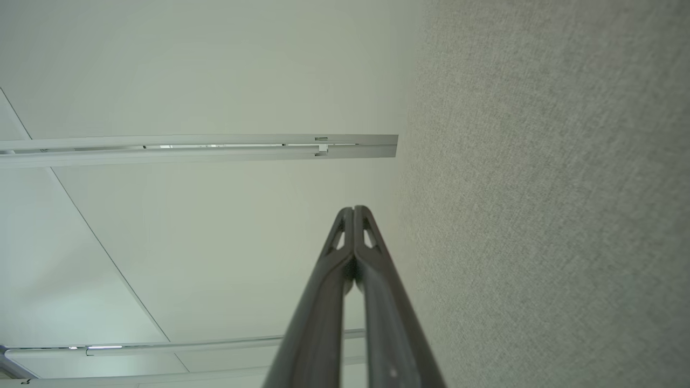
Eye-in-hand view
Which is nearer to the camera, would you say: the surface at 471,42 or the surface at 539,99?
surface at 539,99
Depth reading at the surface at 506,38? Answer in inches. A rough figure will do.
7
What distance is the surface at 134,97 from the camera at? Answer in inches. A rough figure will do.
24
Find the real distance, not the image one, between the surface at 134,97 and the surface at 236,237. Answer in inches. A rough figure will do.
19
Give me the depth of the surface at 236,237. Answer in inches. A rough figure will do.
34
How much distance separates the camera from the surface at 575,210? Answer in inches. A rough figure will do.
5
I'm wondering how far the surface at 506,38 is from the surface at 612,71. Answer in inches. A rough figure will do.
3
